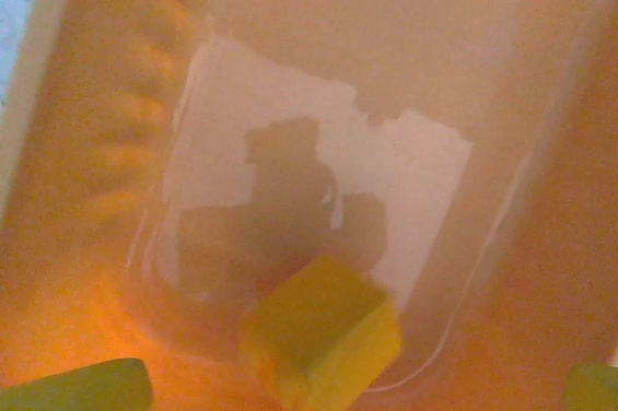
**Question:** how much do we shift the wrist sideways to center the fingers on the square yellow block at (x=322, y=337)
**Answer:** 0.4 in to the left, approximately.

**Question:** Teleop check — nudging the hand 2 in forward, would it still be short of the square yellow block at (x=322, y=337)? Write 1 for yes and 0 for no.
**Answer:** 0

